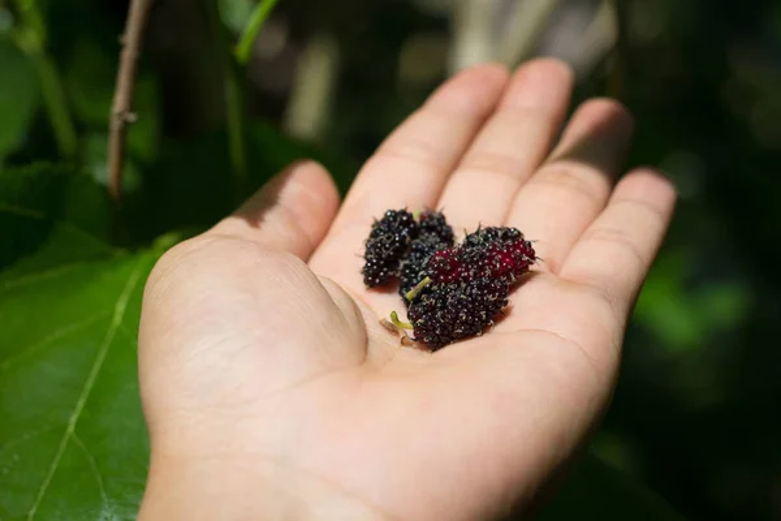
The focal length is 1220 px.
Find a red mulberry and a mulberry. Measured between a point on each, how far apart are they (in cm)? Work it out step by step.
Red mulberry: at (457, 310), depth ≈ 27.1 cm
Mulberry: at (483, 257), depth ≈ 28.0 cm
Offset across the image ≈ 1.4 cm
Depth offset = 28.0 − 27.1 = 0.9 cm
Straight-line distance = √(offset across the image² + depth offset²) = √(1.4² + 0.9²) = 1.7 cm
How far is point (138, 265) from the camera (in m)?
0.278
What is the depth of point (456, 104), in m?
0.332
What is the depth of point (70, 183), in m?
0.277
